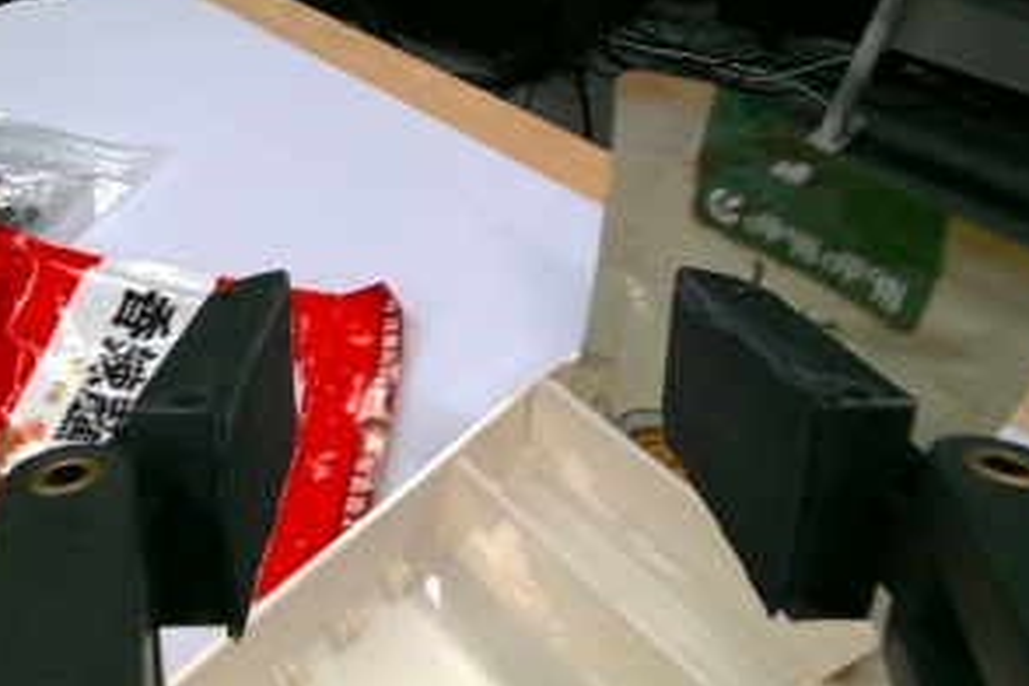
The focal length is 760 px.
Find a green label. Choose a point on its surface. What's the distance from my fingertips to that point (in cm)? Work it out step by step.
Where the fingertips would meet: at (475, 318), depth ≈ 11.2 cm
Green label: at (799, 204), depth ≈ 21.4 cm
Forward = object depth − fingertip depth = 21.4 − 11.2 = 10.2 cm
Right of the fingertips ≈ 10.0 cm
Down from the fingertips ≈ -2.6 cm
Distance = √(forward² + right² + down²) = √(10.2² + 10.0² + (-2.6)²) = 14.5 cm
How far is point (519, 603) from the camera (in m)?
0.266
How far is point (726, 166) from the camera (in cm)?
22.4
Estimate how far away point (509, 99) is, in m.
1.757
